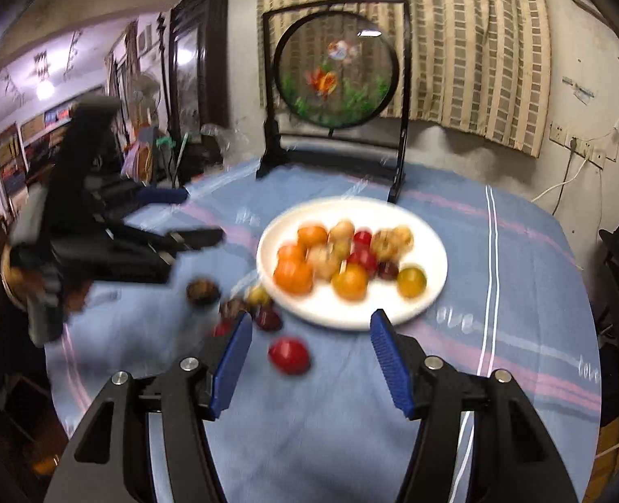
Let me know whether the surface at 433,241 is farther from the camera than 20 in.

No

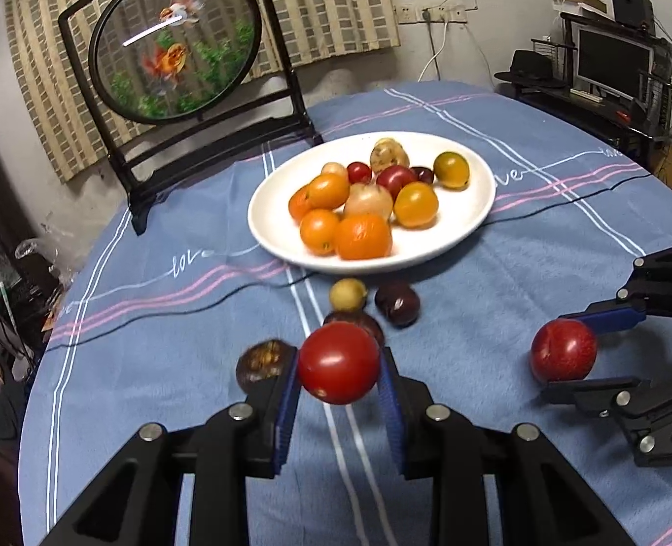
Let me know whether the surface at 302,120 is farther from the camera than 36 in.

No

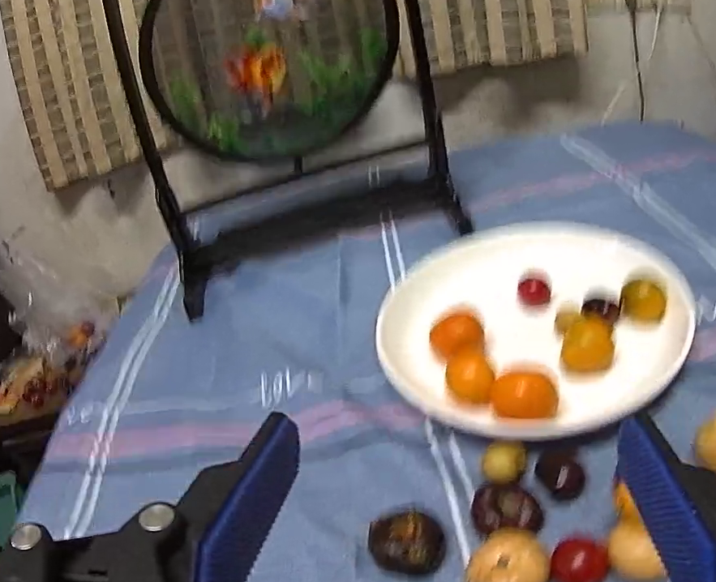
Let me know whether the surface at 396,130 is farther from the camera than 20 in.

Yes

